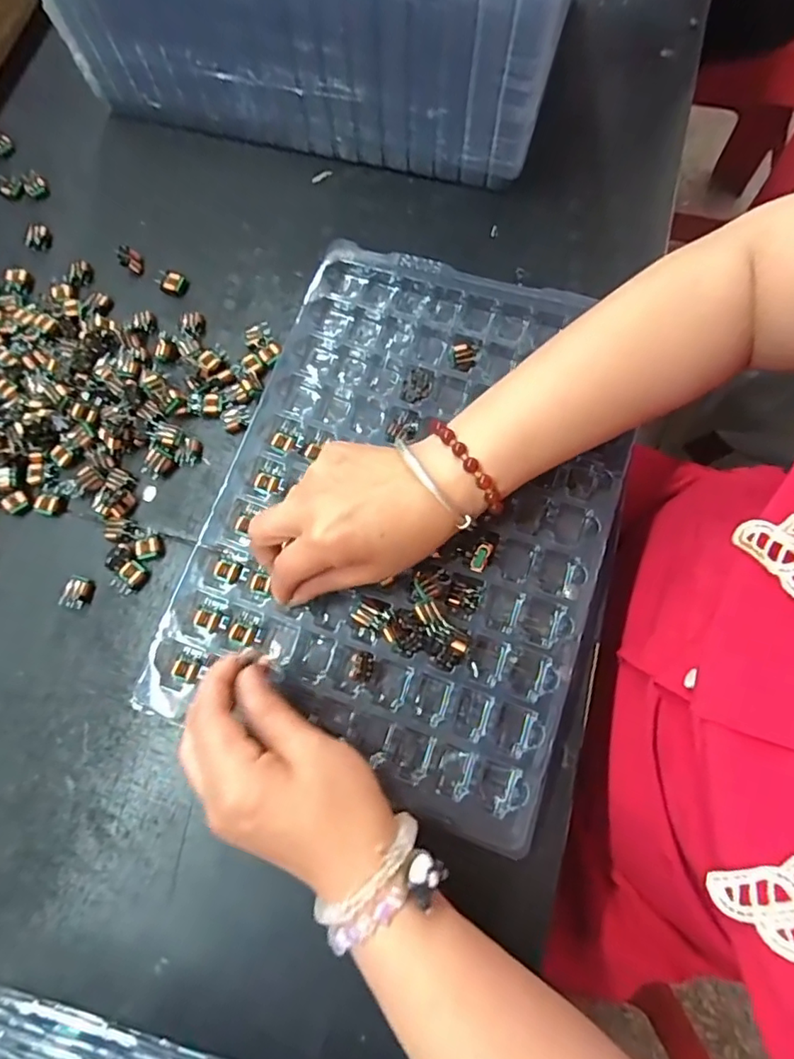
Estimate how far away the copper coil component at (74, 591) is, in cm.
34.5
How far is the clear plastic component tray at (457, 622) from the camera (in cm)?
34.4
